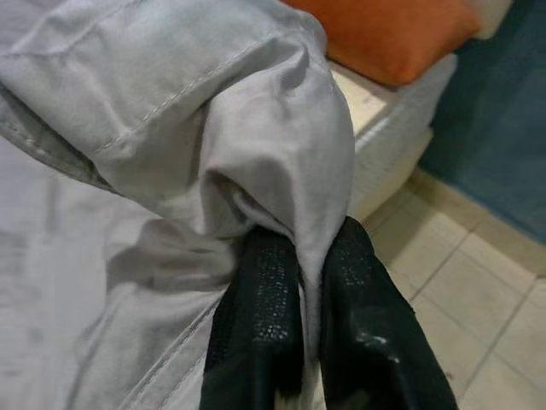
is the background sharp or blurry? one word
Blurry
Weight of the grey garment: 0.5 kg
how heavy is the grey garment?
The grey garment weighs 0.5 kg.
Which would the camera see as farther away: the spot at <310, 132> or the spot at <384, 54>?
the spot at <384, 54>
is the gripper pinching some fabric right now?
Yes, it is
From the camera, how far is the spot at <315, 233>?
around 6.8 centimeters
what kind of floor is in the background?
Light beige tiles
